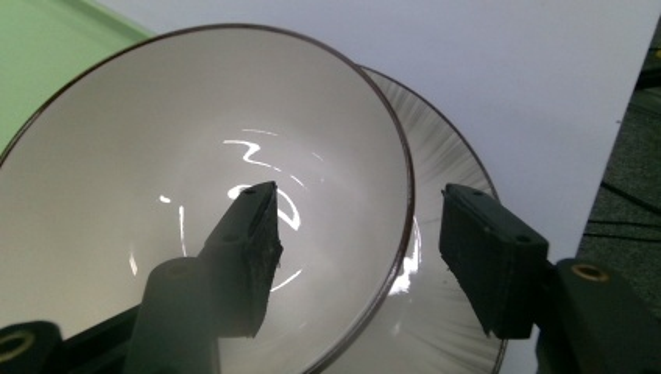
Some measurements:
The point at [452, 155] is how far from the camera? Reply in plain English.
It's 14.9 centimetres away.
Tell me the distance from the viewpoint to the point at [610, 89]. Reply in plain English.
That's 18.7 centimetres.
I want to know how far the point at [535, 211] is from the camera. Reply in plain English.
Maybe 16.3 centimetres.
The point at [563, 139] — depth? Reply in plain English.
Close to 17.7 centimetres.
